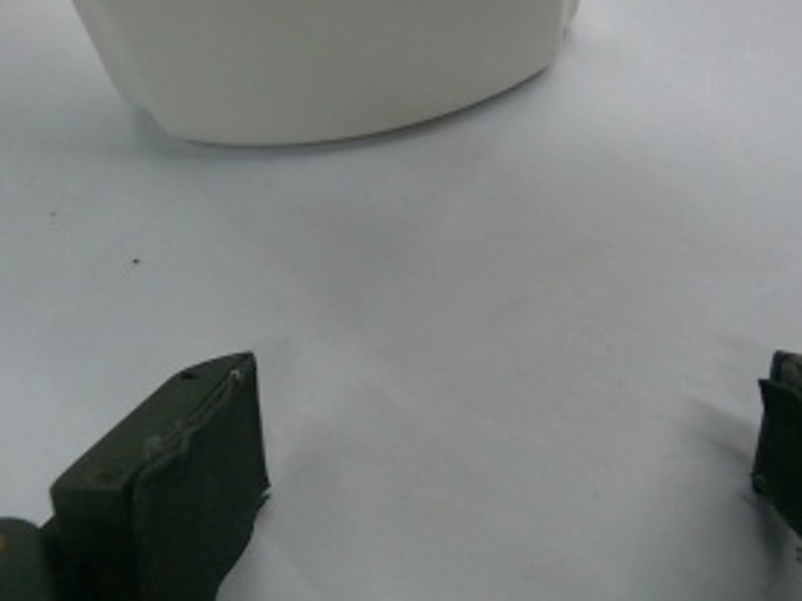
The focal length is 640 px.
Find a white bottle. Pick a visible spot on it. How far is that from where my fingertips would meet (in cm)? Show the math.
Where the fingertips would meet: pixel (503, 386), depth ≈ 11.2 cm
White bottle: pixel (252, 71), depth ≈ 11.9 cm
Ahead = object depth − fingertip depth = 11.9 − 11.2 = 0.7 cm
Right of the fingertips ≈ -4.7 cm
Down from the fingertips ≈ -5.9 cm
Total distance = √(ahead² + right² + down²) = √(0.7² + (-4.7)² + (-5.9)²) = 7.6 cm
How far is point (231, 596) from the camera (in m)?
0.098
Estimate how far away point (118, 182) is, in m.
0.134
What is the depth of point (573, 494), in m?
0.103
